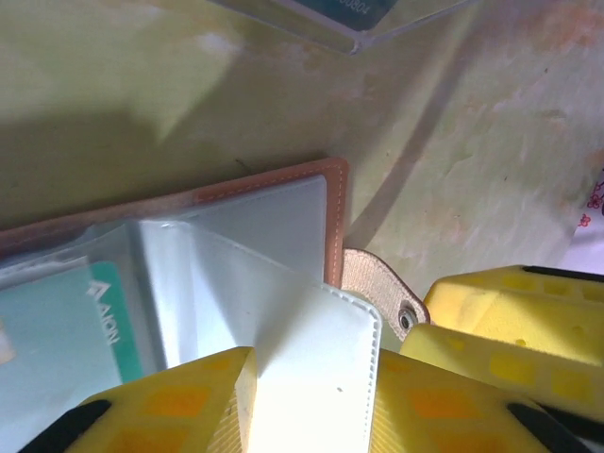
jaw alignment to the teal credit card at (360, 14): right by 1.4cm, then up by 7.4cm
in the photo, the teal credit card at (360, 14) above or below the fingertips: above
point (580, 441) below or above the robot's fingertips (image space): below
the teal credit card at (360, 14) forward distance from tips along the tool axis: 4.9cm
